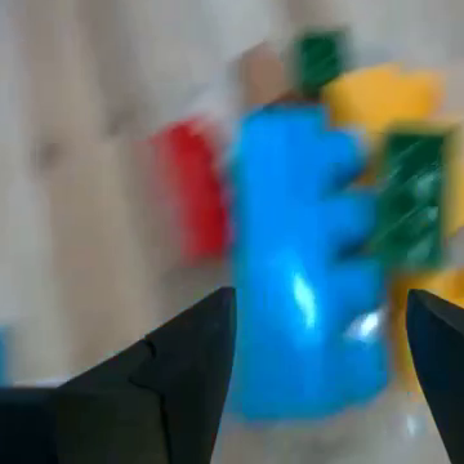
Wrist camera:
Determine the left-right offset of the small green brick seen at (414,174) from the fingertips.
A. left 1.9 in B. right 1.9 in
B
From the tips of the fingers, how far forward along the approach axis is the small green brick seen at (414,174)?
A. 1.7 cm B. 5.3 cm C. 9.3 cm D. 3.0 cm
C
